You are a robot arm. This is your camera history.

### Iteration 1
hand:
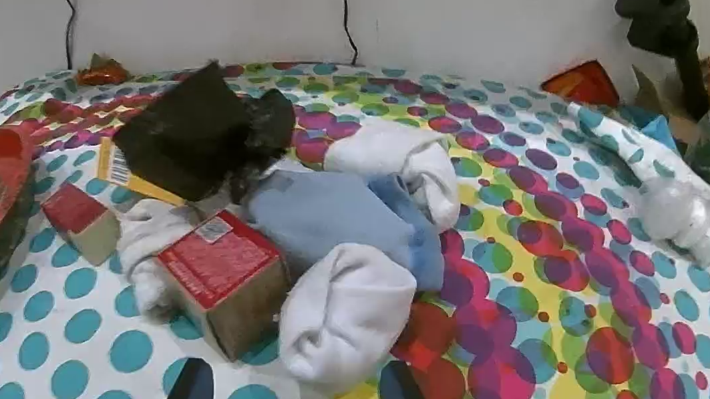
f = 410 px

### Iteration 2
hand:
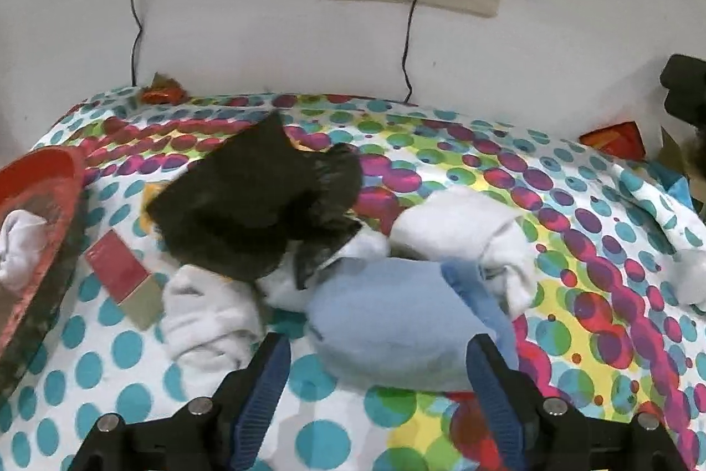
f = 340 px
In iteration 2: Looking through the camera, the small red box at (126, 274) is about 15.1 centimeters away.
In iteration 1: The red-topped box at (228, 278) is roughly 4.4 centimeters across.
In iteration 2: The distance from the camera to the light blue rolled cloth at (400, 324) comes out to 13.0 centimeters.
